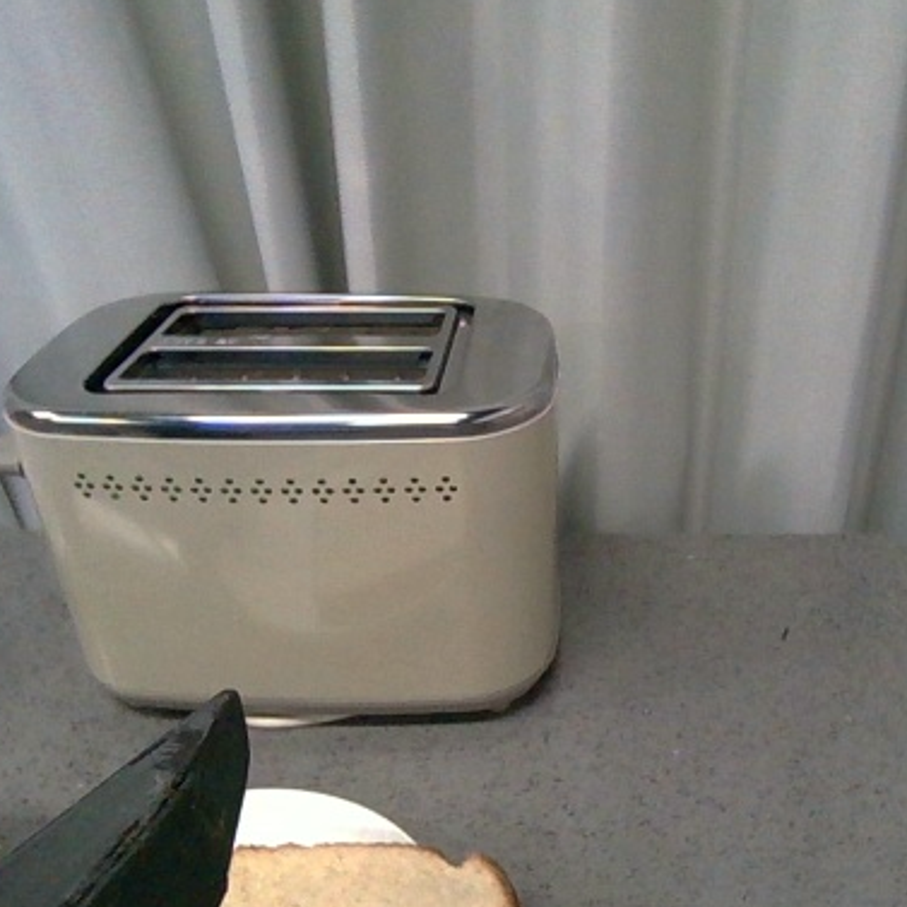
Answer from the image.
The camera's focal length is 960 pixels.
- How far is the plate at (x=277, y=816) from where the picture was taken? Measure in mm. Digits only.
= 421
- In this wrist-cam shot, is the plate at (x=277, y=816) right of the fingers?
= No.
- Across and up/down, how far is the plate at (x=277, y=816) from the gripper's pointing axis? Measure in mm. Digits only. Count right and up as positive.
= (-125, -261)
